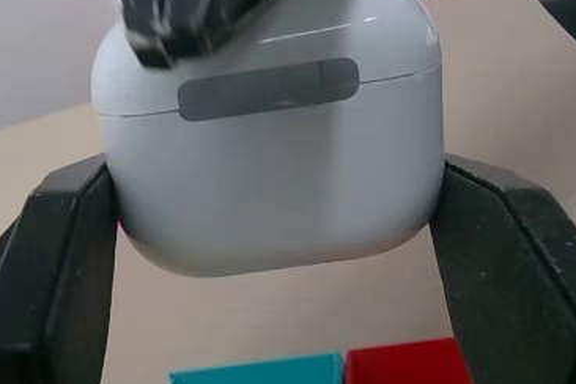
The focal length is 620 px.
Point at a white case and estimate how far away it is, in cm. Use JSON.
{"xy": [287, 148], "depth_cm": 8.8}
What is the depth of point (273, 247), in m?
0.09
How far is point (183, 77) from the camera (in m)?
0.09
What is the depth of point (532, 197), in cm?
7.7
